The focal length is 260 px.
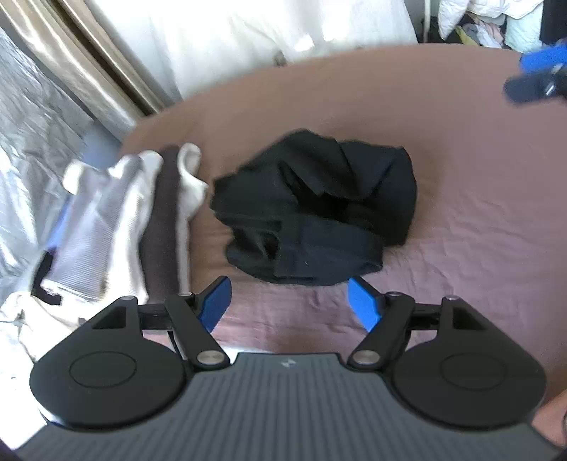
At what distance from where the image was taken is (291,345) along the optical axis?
0.261 metres

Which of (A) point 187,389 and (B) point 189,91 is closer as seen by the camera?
(A) point 187,389

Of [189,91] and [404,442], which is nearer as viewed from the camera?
[404,442]

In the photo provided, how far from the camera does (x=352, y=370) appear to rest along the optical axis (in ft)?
0.196

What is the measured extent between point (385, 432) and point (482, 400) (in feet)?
0.087

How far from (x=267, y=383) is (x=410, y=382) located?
1.33 inches

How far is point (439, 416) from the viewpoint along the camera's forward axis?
1.53 inches

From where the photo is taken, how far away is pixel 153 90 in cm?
65.2

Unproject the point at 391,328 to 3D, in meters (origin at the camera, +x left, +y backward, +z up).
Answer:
(-0.034, -0.078, -0.031)

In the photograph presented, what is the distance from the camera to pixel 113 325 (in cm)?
7.8

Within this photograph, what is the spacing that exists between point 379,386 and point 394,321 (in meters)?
0.035

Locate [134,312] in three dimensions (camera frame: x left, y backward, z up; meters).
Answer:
(0.056, -0.081, -0.028)

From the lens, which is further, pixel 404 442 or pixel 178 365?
pixel 178 365

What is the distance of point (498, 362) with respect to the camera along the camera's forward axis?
50mm

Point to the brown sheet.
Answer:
[478, 220]

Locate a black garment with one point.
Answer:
(312, 209)

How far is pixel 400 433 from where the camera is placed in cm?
3.8

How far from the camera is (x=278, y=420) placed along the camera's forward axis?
4.3 cm

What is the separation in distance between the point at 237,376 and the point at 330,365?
0.024 m
